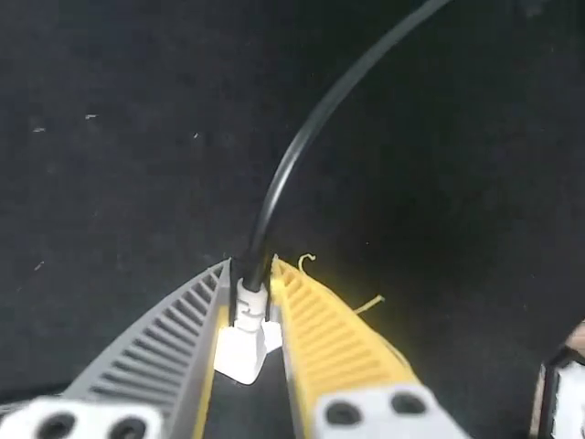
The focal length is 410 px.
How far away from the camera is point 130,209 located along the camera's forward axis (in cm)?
19.5

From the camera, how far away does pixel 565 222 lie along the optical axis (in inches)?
7.69

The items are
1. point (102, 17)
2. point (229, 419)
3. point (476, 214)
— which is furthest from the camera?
point (229, 419)

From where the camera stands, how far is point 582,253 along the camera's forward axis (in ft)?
0.653

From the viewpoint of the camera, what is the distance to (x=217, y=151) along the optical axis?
18.8 cm

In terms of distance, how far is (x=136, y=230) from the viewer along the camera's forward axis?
7.78 inches

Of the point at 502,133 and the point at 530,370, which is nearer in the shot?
the point at 502,133

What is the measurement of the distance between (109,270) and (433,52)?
0.178 m

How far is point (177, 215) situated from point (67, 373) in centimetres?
10.7

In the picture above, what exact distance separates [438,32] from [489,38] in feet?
0.072

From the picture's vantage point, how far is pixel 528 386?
0.721 feet

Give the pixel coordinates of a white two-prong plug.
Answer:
(243, 347)

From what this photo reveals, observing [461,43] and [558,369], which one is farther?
[558,369]

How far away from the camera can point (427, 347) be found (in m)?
0.215

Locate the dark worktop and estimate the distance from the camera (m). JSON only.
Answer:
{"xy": [110, 138], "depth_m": 0.186}

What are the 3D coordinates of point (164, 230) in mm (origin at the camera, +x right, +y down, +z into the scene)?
(-56, 8, 198)

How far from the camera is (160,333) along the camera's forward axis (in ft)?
0.306

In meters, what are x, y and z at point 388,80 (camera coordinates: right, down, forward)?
(0.046, -0.057, 0.179)

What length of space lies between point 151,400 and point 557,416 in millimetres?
231
